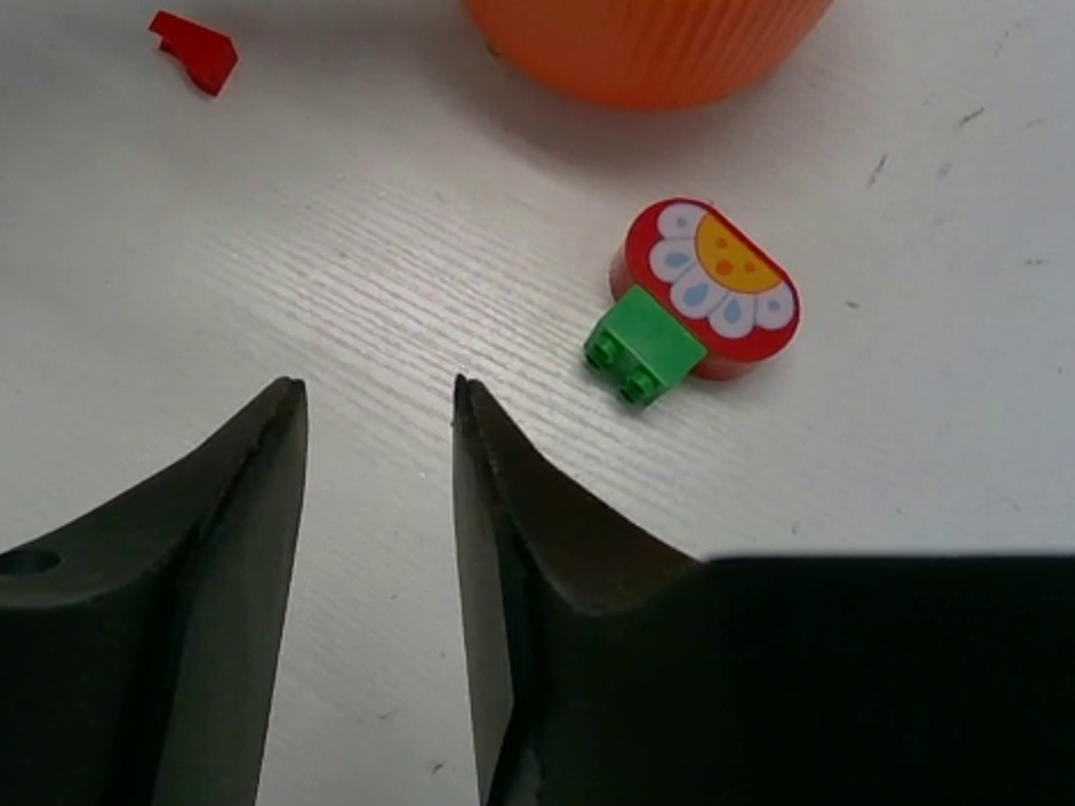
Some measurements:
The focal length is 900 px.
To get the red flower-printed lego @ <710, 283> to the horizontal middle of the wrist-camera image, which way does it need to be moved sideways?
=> left
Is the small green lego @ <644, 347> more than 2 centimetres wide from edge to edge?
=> yes
